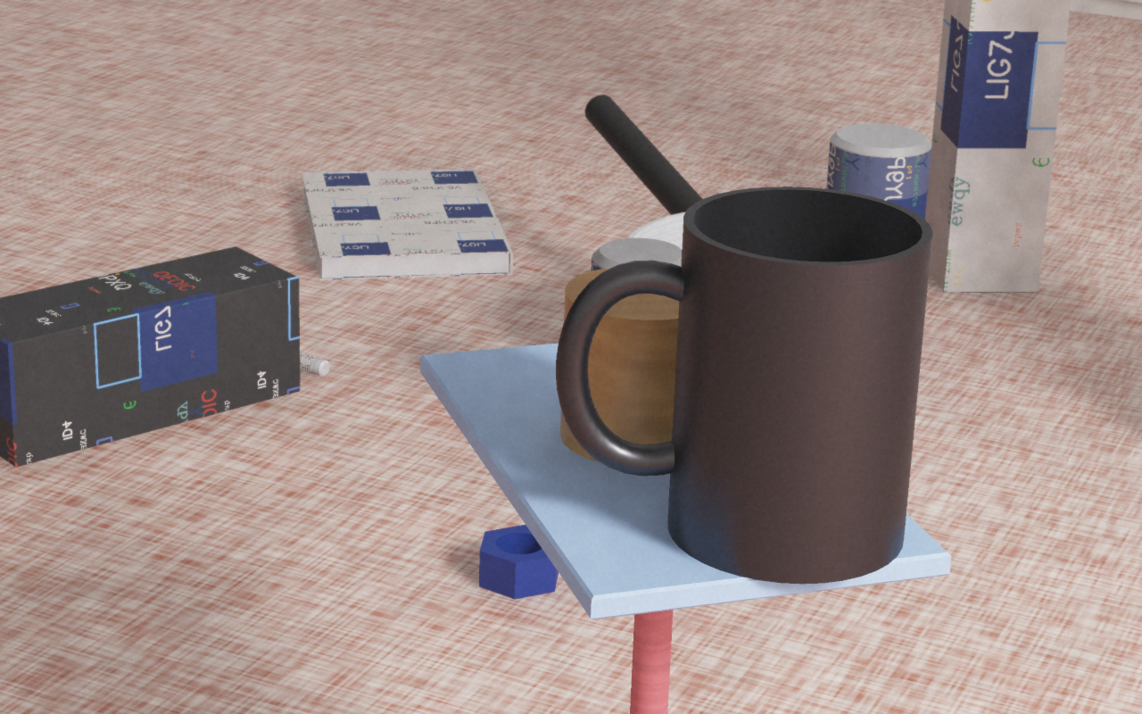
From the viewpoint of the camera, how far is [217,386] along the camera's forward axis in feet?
4.472

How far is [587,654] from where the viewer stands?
1.114 metres

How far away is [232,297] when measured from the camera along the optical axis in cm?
135.1

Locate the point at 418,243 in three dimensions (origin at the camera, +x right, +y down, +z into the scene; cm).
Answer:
(-10.5, -7.9, 161.6)

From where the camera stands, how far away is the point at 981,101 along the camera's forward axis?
5.107 feet

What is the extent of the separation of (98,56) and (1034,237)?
934 millimetres

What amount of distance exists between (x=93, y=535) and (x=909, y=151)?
1.934 feet

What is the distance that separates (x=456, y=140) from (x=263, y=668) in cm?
88.3

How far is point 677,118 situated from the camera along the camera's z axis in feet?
6.547

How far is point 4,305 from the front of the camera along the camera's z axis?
4.321 ft

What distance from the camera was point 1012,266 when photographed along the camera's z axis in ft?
5.259

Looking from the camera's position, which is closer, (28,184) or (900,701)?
(900,701)

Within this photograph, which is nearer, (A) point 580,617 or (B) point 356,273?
(A) point 580,617

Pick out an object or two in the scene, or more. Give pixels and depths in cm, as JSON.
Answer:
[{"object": "nut", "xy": [515, 564], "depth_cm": 115.7}, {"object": "box", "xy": [144, 351], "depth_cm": 132.2}]

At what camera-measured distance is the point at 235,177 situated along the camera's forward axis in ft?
5.904

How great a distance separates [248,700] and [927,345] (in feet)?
1.991

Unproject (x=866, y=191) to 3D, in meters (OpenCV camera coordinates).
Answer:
(0.190, -0.107, 1.504)
